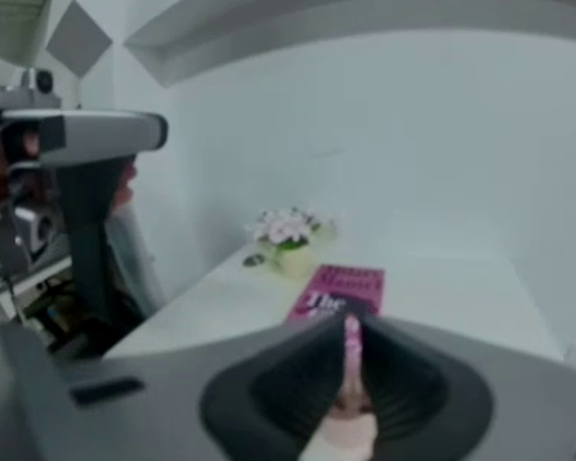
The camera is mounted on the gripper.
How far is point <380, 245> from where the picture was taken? Close to 59.0 cm.
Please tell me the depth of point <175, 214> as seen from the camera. Maybe 87.7 cm.
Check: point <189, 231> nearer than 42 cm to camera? no
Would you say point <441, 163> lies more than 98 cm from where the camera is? no
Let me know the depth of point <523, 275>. About 42.2 cm.
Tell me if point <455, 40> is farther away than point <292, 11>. no
